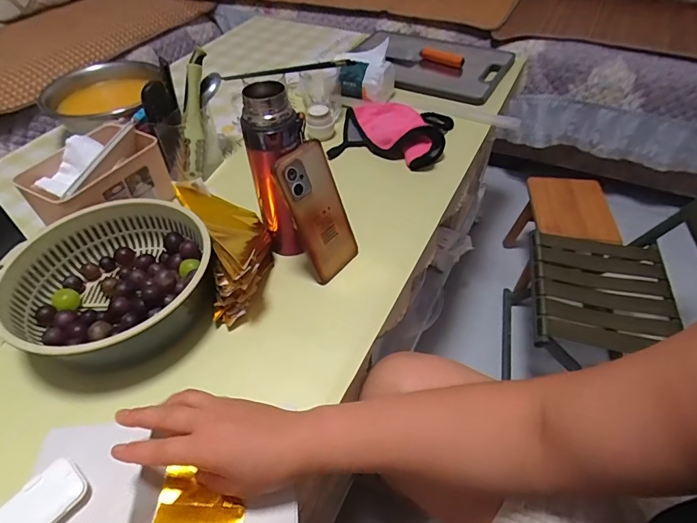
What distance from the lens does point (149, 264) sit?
550 millimetres

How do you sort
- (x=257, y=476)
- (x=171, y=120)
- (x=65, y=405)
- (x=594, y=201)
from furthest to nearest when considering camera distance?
1. (x=594, y=201)
2. (x=171, y=120)
3. (x=65, y=405)
4. (x=257, y=476)

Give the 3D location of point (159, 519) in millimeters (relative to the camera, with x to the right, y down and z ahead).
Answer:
(-162, 221, 368)

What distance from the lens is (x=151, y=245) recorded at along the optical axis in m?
0.592

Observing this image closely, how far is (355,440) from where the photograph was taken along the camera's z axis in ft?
1.177

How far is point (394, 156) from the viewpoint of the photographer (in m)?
0.716

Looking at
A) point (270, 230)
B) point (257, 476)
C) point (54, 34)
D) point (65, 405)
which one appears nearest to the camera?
point (257, 476)

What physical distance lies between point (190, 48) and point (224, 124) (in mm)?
905

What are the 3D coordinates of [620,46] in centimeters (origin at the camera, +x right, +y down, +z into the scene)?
(78.5, -62.0, 124.0)

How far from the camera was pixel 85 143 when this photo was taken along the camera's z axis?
615mm

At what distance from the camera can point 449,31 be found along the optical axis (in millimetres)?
1290

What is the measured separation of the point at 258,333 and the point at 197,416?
0.495 ft

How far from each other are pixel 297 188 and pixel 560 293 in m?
0.594

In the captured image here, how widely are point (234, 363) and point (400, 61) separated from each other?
782mm

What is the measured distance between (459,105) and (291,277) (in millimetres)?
534

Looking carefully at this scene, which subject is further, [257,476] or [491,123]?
[491,123]

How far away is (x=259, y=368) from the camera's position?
0.488 meters

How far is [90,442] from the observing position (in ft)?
1.369

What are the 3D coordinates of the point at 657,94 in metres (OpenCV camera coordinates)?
(0.849, -0.458, 1.178)

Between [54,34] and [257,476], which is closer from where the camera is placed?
[257,476]

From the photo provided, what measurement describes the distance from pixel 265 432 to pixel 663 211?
1.604 meters

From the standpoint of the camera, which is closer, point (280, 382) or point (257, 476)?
point (257, 476)

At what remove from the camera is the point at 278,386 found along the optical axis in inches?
19.01
